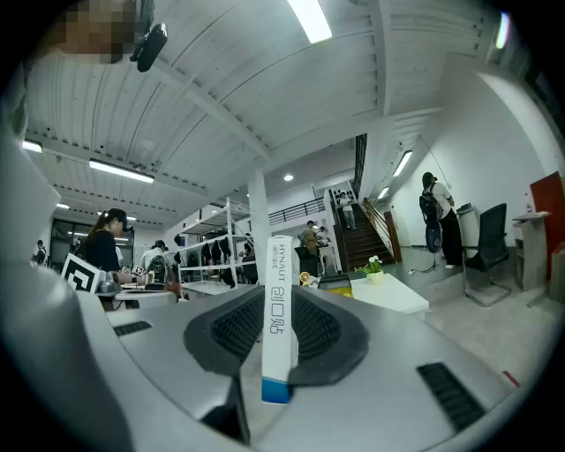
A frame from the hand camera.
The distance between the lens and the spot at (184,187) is 2.61 m.
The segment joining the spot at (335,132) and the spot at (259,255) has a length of 2.28 m.
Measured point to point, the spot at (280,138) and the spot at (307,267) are 2.09 m apart.
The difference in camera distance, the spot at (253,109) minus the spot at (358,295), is 0.80 m.
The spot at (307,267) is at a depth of 1.76 m.
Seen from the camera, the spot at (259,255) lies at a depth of 2.05 m.
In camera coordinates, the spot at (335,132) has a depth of 1.78 m.
